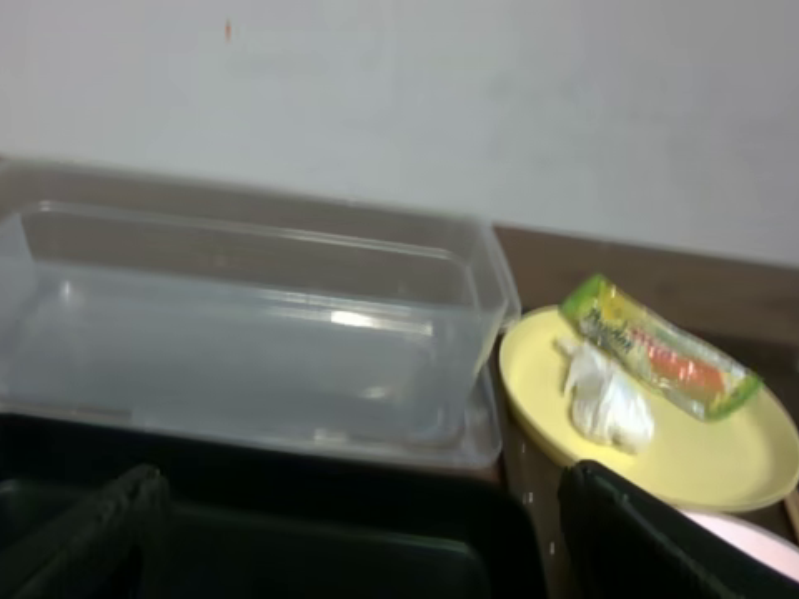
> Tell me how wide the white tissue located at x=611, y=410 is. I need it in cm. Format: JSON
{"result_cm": 4}
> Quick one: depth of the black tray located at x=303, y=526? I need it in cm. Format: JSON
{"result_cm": 26}
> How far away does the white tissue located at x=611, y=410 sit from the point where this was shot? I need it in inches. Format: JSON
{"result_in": 13}
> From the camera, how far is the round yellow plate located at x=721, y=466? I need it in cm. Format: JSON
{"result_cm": 32}
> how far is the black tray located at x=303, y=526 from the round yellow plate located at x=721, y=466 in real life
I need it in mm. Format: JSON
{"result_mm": 253}
